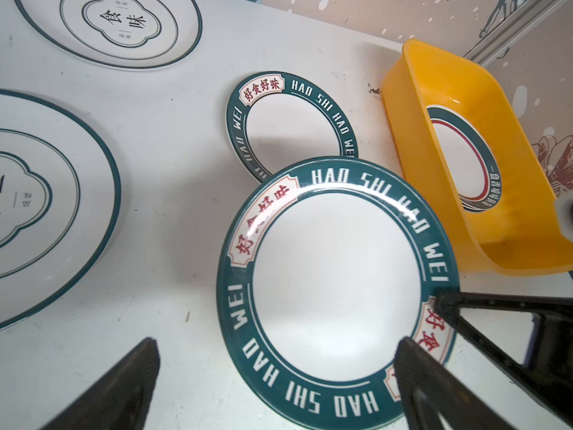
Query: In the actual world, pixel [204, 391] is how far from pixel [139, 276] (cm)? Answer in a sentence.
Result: The vector from pixel [204, 391] to pixel [139, 276] has a length of 10.2 centimetres.
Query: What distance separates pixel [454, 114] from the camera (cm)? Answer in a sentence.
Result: The distance from the camera to pixel [454, 114] is 45.0 centimetres.
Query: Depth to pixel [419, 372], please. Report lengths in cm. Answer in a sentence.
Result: Seen from the camera, pixel [419, 372] lies at a depth of 8.3 centimetres.
